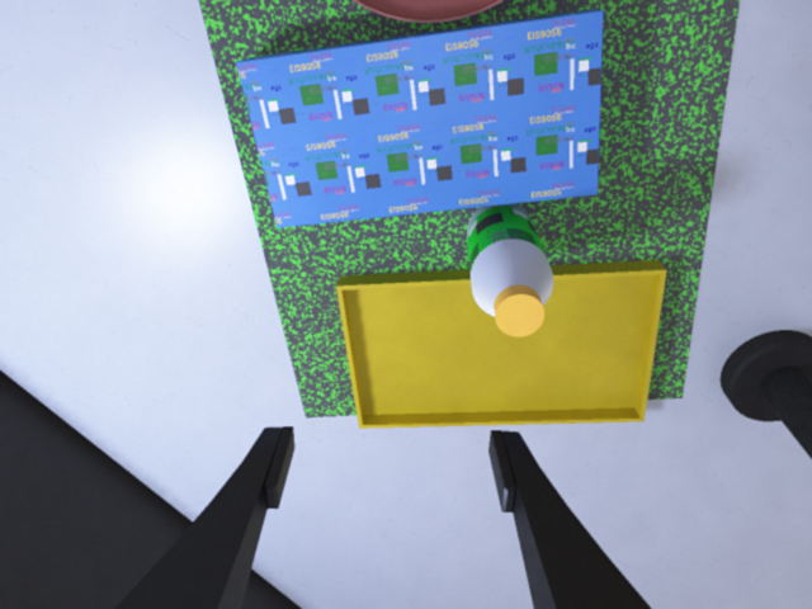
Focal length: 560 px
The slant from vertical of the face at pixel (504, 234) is 0 deg.
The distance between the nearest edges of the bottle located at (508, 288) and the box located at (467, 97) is 1 centimeter.
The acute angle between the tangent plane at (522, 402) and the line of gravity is 90 deg.
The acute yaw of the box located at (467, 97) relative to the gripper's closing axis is 9 deg.
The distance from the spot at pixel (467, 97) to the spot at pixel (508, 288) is 14 centimeters.
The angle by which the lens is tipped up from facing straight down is 29 deg.
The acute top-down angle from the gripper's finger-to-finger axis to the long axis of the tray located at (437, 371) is 7 deg.
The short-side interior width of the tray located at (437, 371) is 15 centimeters.
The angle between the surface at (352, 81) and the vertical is 90 deg.
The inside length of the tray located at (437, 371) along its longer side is 27 centimeters.
